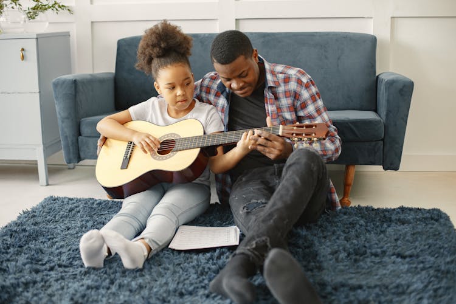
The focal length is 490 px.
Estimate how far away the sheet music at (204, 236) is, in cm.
166.0
